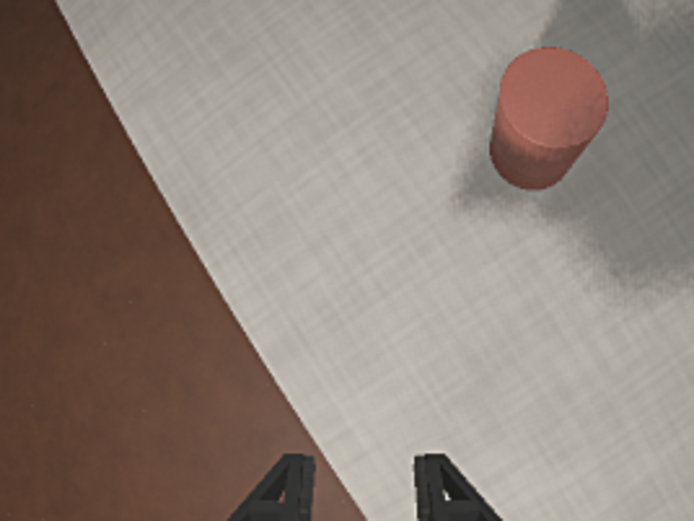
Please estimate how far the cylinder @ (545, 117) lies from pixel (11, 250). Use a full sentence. The real-world distance between the cylinder @ (545, 117) and pixel (11, 250) is approximately 44.5 in.
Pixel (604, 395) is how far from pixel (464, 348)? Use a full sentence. Between pixel (464, 348) and pixel (604, 395), the distance is 2.1 in.
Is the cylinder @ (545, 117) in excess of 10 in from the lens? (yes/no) No.
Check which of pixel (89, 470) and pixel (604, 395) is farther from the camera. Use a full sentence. Ranking pixel (89, 470) and pixel (604, 395) by depth, the farther comes out as pixel (89, 470).
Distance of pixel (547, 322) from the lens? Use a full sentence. Relative to the camera, pixel (547, 322) sits at a depth of 7.5 in.
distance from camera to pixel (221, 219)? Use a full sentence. Relative to the camera, pixel (221, 219) sits at a depth of 8.5 in.
